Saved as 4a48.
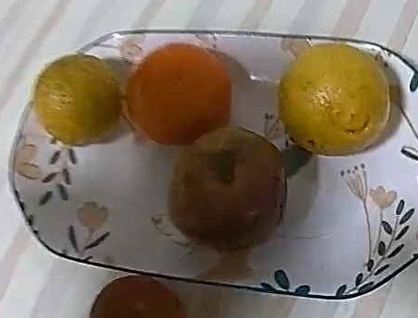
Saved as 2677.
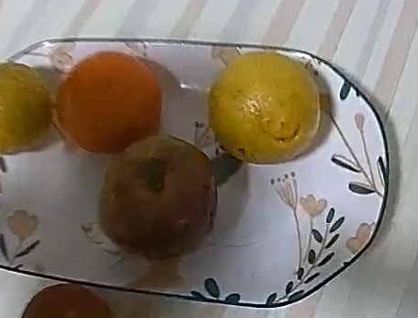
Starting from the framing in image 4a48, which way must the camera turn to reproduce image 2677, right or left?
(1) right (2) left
1
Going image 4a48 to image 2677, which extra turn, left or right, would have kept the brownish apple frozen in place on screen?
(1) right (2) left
2
